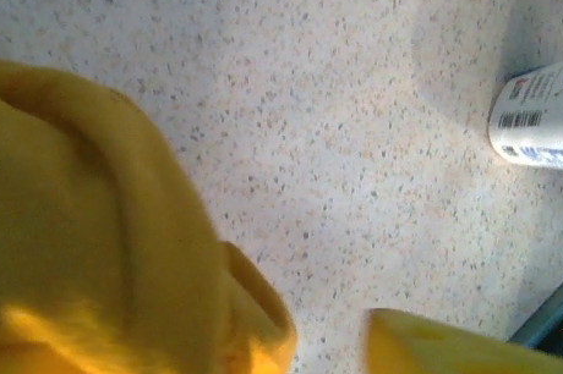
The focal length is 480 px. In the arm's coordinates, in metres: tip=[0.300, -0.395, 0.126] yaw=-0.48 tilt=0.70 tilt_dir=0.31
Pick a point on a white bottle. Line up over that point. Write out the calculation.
White bottle: pixel (555, 119)
Going straight down, the gripper lands at: (223, 334)
Error right in the image ≈ 0.248 m
Error up in the image ≈ 0.057 m
Image right, in the arm's axes = (cos(yaw), sin(yaw)) = (cos(-0.48), sin(-0.48)) = (0.887, -0.462)
Image up, in the arm's axes = (-sin(yaw), cos(yaw)) = (0.462, 0.887)
Move = error right · image right + error up · image up = 0.248 · (0.887, -0.462) + 0.057 · (0.462, 0.887) = (0.246, -0.064) m
Target = tip + move = (0.300, -0.395) + (0.246, -0.064) = (0.546, -0.459) m
Distance to move = √(0.246² + (-0.064)²) = 0.254 m
Already lined up (within 0.02 m)? 0.254 ≥ 0.02, so no
